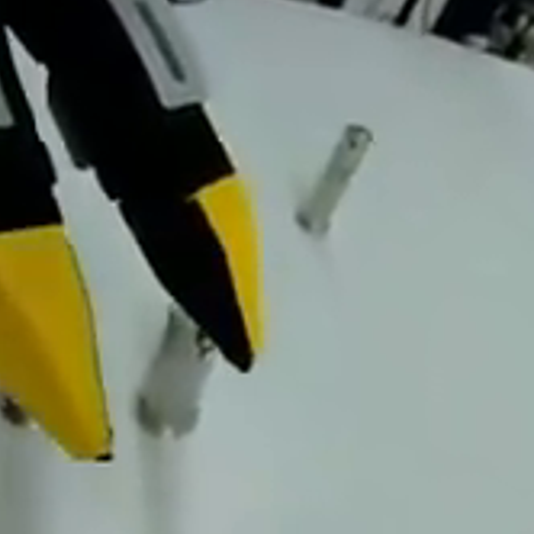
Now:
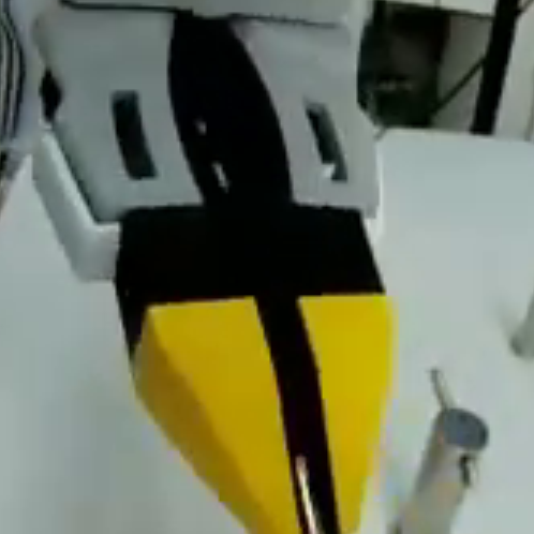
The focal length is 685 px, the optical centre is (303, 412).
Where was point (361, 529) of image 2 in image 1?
[116, 409]
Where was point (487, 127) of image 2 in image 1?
out of view
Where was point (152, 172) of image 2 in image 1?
moved
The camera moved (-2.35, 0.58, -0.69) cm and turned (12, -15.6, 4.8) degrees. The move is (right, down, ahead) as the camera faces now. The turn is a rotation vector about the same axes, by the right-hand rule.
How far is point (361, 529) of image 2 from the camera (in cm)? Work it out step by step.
Match in image 1: (116, 409)
Lens distortion: too large to triangulate
Depth ≈ 26.3 cm
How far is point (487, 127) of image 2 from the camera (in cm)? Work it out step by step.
Match in image 1: out of view, so can't triangulate
Depth ≈ 89.0 cm
